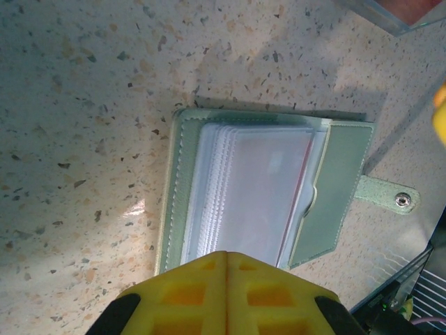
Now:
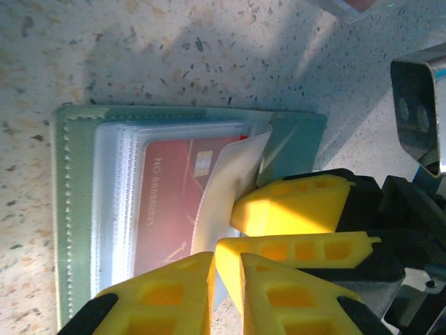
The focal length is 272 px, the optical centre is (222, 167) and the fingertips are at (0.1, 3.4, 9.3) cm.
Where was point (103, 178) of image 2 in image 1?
[201, 170]
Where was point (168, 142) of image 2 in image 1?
[252, 141]
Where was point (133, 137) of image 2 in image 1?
[227, 135]
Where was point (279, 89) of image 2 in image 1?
[334, 97]
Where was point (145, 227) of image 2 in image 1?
[228, 216]
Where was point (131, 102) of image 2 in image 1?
[222, 105]
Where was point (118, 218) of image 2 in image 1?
[207, 206]
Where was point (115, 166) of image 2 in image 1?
[210, 160]
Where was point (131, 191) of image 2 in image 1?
[221, 182]
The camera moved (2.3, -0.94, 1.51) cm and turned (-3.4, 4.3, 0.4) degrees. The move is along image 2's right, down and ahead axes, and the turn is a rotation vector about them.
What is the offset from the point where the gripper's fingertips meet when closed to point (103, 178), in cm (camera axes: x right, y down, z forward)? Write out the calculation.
Same point in image 1: (201, 170)
Lens distortion: small
Without the rotation = (201, 170) rotated by (3.4, -4.3, -0.4) degrees = (180, 154)
Shift in x = 180 - 103 = 77 px
Pixels from centre = 180 - 222 = -42 px
Depth = (focal length · move right - pixels from centre · move ahead) / shift = (272 · 2.3 - (-42) · 1.51) / 77 = (625.6 - (-63.42)) / 77 = 689.02 / 77 = 8.9 cm
Right of the camera = (x - centre x) · depth / focal length = (103 - 222) · 8.9 / 272 = -3.9 cm
Down from the camera = (y - centre y) · depth / focal length = (178 - 167) · 8.9 / 272 = 0.4 cm
From the fingertips = (right, down, depth) - fingertips = (-3.9, 0.4, 8.9) - (0.1, 3.4, 9.3) = (-4.0, -3.0, -0.4) cm
Is that point where the fingertips would close? no
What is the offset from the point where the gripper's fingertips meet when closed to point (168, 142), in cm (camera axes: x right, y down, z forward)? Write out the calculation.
Same point in image 1: (252, 141)
Lens distortion: small
Without the rotation = (252, 141) rotated by (3.4, -4.3, -0.4) degrees = (231, 125)
Shift in x = 231 - 168 = 63 px
Pixels from centre = 231 - 222 = 9 px
Depth = (focal length · move right - pixels from centre · move ahead) / shift = (272 · 2.3 - 9 · 1.51) / 63 = (625.6 - 13.59) / 63 = 612.01 / 63 = 9.7 cm
Right of the camera = (x - centre x) · depth / focal length = (168 - 222) · 9.7 / 272 = -1.9 cm
Down from the camera = (y - centre y) · depth / focal length = (142 - 167) · 9.7 / 272 = -0.9 cm
From the fingertips = (right, down, depth) - fingertips = (-1.9, -0.9, 9.7) - (0.1, 3.4, 9.3) = (-2.0, -4.3, 0.4) cm
Is that point where the fingertips would close? no
